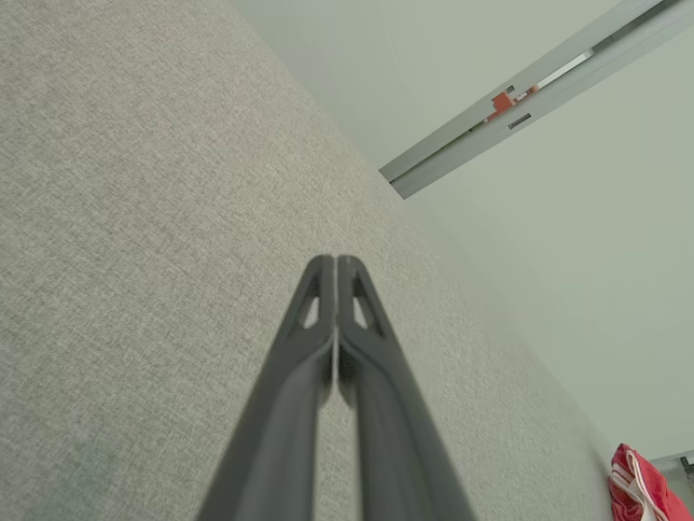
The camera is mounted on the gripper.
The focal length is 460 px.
Query: Estimate the distance from the camera to the spot at (582, 441).
Result: 570 mm
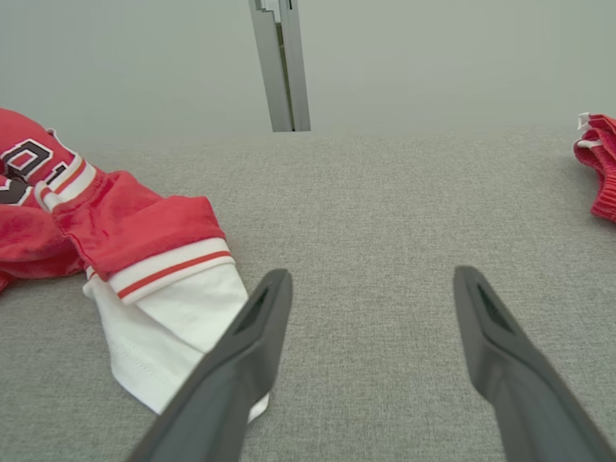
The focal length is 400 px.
Query: Estimate the distance from the camera to the spot at (310, 260).
Result: 270 mm
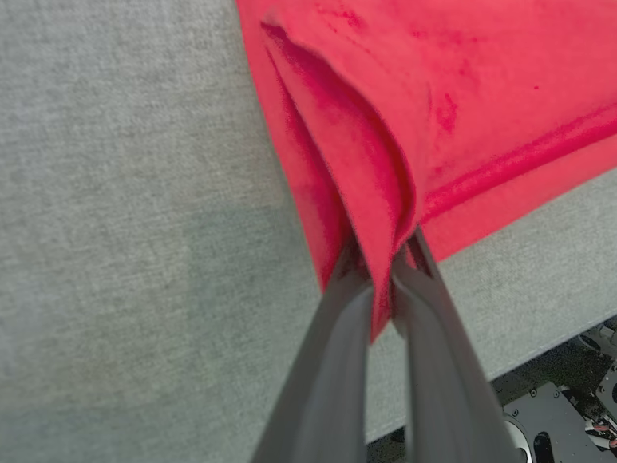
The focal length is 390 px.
Query: Estimate the distance from the camera to the spot at (504, 223).
Result: 142 mm
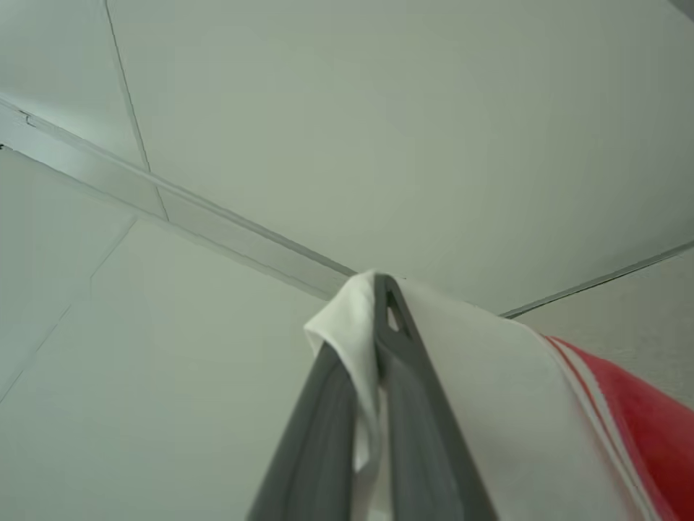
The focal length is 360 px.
Query: Estimate the distance from the camera to the spot at (139, 449).
Result: 750 mm
